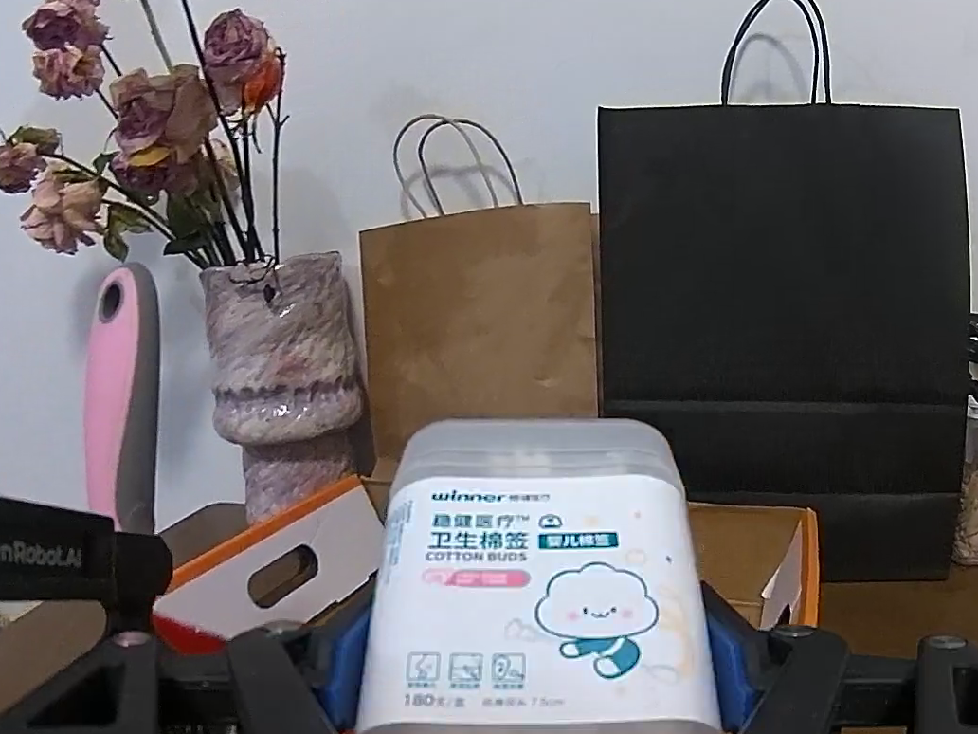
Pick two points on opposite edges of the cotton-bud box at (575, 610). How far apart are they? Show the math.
True size ≈ 5.3 cm
Edges: (371, 609), (704, 612)
Apparent size = √((704 − 371)² + (612 − 609)²) = 333 px
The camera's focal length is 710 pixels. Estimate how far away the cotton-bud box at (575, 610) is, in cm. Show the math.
Distance from the camera = focal length × true size / apparent size = 710 × 5.3 / 333 = 11.3 cm
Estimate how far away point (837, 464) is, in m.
0.435
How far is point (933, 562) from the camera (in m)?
0.426
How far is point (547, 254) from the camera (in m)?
0.504
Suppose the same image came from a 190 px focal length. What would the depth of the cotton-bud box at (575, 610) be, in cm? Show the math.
Distance from the camera = focal length × true size / apparent size = 190 × 5.3 / 333 = 3.0 cm
